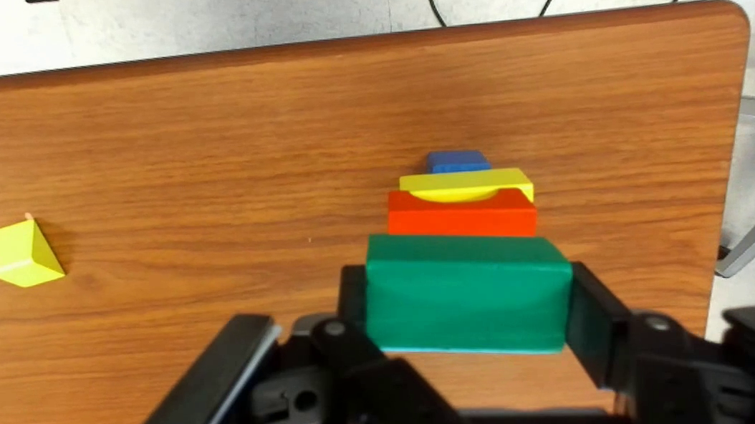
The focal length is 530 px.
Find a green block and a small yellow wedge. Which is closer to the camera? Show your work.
Green block: at (468, 303), depth ≈ 15.3 cm
Small yellow wedge: at (19, 256), depth ≈ 30.2 cm
Compare the depths: 15.3 < 30.2
Closer to the camera: green block
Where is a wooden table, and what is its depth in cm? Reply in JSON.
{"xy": [206, 156], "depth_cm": 29.9}
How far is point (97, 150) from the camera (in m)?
0.299
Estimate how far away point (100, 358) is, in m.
0.351
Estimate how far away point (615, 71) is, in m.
0.286
